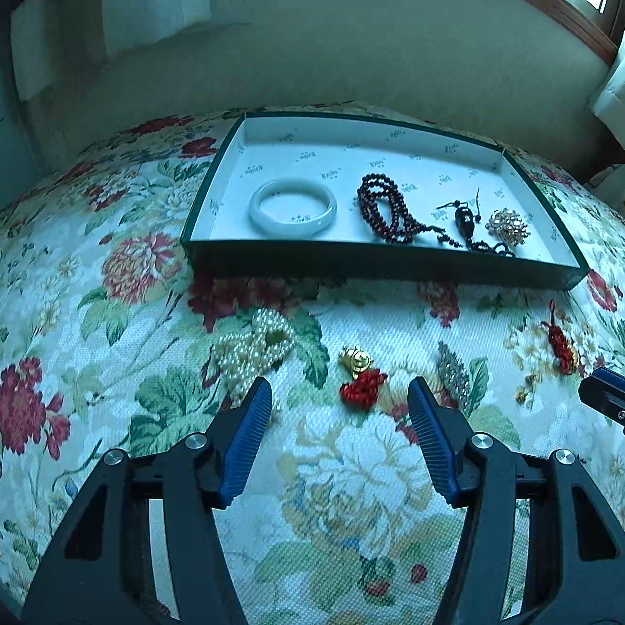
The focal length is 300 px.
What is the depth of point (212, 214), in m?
0.20
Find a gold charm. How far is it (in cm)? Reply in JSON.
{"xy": [357, 361], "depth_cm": 16.0}
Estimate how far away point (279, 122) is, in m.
0.28
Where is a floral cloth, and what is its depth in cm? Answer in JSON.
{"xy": [88, 326], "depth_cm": 15.0}
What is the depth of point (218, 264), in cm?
17.1
